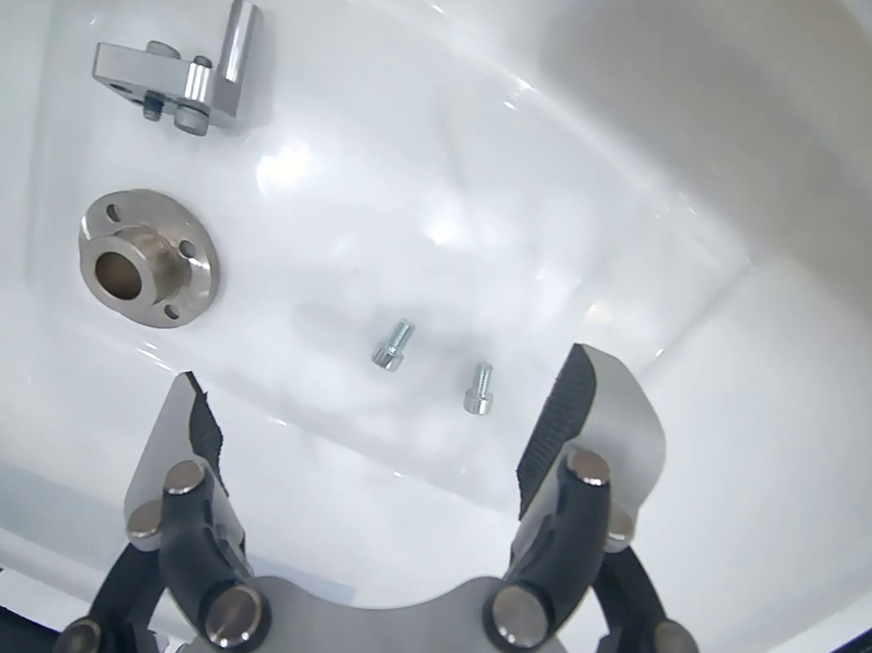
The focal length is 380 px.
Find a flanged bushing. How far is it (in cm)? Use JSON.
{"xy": [148, 256], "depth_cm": 14.2}
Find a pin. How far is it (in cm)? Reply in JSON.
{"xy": [184, 81], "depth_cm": 11.4}
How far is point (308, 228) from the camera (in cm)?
15.9
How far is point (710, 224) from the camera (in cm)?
15.0
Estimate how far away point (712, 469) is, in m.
0.204
